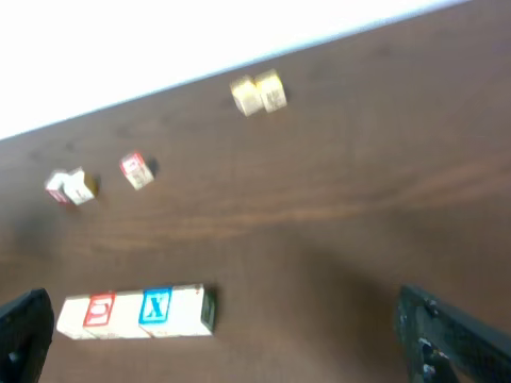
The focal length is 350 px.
How far in front of the tool tip does the block at [244, 89] sit along the tool axis, ignoring sideways offset, in inches? Roughly is fine. 16 inches in the pointing direction.
Should the end effector go left or right so it's aligned with the block at [244, 89]? The answer is right.
